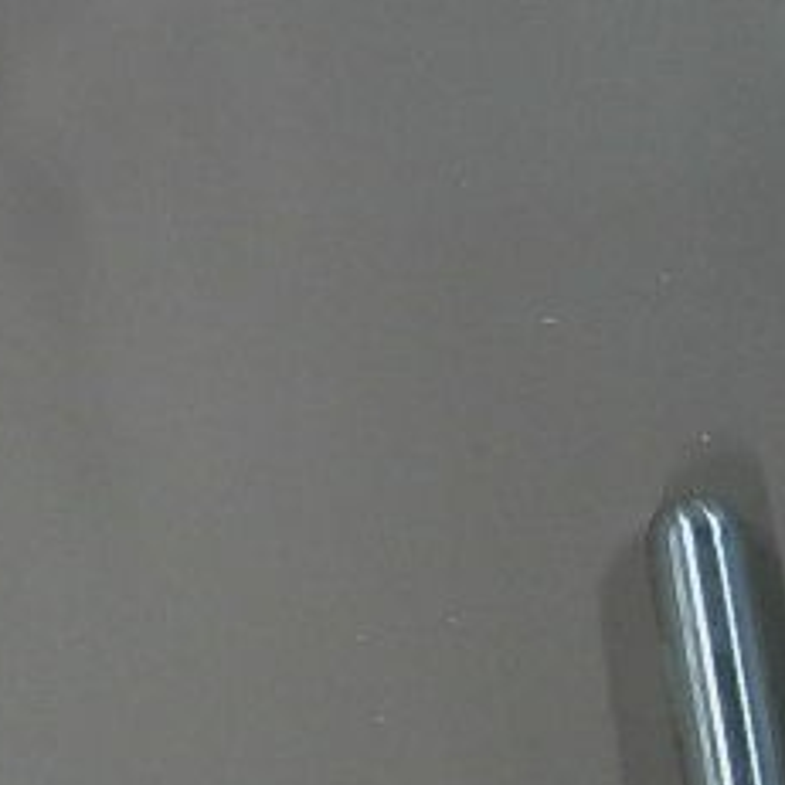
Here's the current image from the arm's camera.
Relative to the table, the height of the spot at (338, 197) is 0.0 cm.
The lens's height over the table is 39.9 cm.
